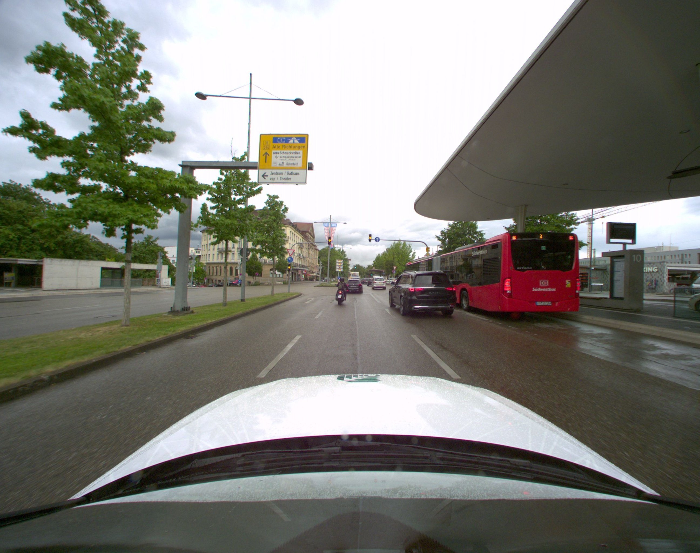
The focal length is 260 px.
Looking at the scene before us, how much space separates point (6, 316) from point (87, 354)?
12.4 m

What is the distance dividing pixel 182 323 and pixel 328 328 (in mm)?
4687

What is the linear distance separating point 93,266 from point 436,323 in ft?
123

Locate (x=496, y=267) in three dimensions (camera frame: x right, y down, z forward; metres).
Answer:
(5.05, -0.26, 9.32)

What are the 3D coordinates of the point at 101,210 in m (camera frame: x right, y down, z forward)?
(-6.51, -1.64, 6.73)

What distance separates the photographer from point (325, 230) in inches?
1982

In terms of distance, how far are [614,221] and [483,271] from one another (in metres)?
6.84

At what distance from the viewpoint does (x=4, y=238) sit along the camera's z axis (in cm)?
2796

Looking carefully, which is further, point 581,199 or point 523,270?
point 581,199

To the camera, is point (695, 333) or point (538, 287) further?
point (538, 287)

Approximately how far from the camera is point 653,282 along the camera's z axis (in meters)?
34.2

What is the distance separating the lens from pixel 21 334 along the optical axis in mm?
8097

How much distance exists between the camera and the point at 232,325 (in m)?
8.52

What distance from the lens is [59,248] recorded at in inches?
1335

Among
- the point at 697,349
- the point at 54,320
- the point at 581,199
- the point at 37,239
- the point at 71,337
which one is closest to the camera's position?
the point at 697,349

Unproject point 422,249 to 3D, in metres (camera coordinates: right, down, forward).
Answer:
(7.73, -2.85, 30.13)

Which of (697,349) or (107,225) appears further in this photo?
(107,225)

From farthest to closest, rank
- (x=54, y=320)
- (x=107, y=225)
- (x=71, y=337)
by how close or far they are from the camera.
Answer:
(x=54, y=320) → (x=107, y=225) → (x=71, y=337)

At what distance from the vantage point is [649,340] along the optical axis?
21.1ft

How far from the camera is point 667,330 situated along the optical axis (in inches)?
254

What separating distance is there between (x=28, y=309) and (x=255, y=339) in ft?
57.5

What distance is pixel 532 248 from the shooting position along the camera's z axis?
8655 mm

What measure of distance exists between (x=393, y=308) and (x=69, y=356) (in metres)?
10.9
